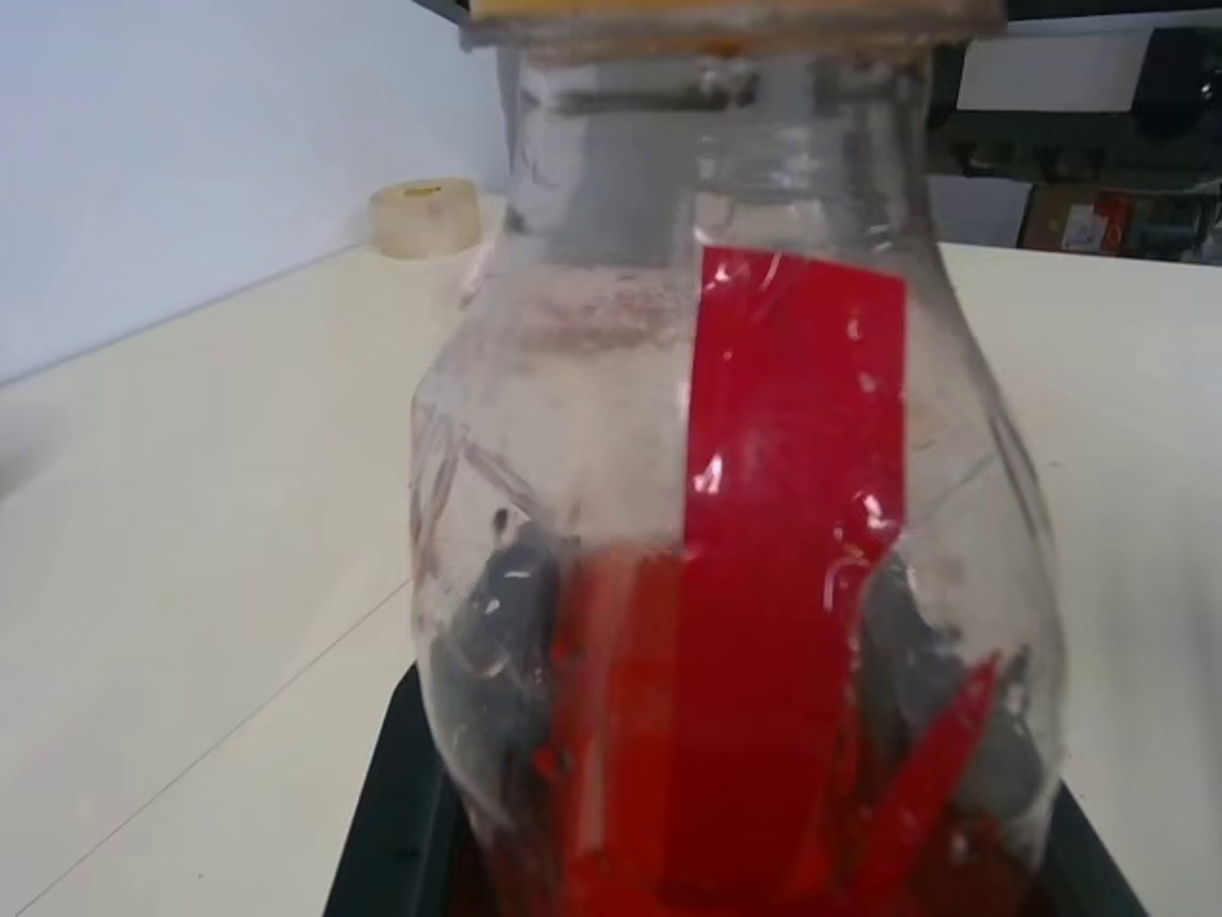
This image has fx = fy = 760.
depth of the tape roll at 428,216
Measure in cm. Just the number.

68.6

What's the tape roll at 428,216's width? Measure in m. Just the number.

0.102

